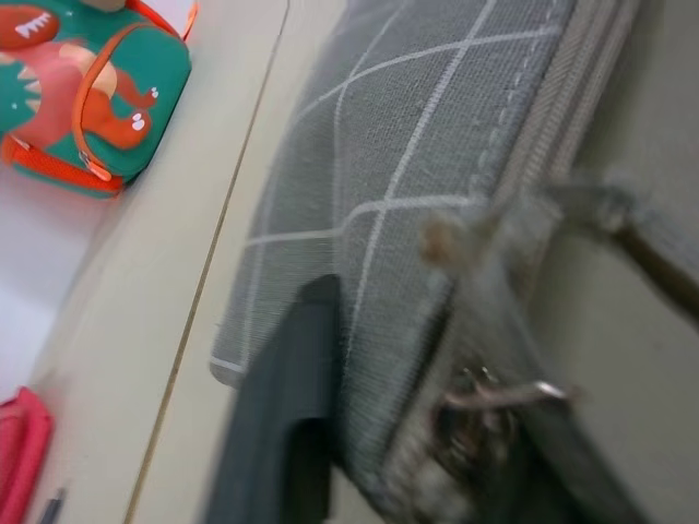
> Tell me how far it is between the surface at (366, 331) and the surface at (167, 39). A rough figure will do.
55 cm.
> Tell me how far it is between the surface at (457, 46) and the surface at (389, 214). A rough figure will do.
4 cm.
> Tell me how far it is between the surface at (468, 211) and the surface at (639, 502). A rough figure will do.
6 cm.
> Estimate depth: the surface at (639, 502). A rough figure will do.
8 cm.
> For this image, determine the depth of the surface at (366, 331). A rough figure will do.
7 cm.
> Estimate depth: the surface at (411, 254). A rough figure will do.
8 cm.
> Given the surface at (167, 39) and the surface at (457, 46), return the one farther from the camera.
The surface at (167, 39).
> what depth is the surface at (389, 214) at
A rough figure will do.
8 cm.
